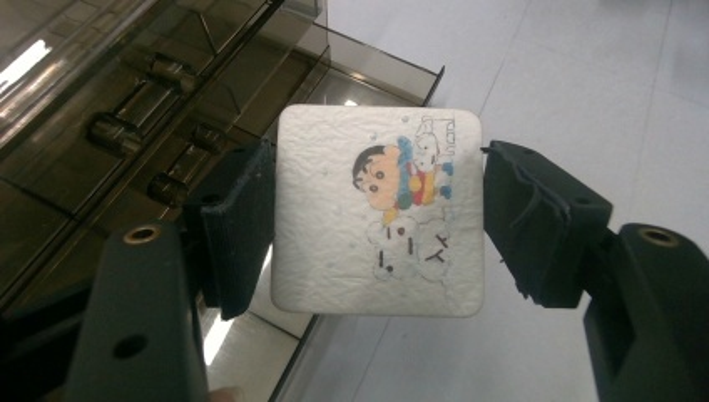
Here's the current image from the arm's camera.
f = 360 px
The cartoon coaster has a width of 2 inches.
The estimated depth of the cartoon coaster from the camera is 3 inches.
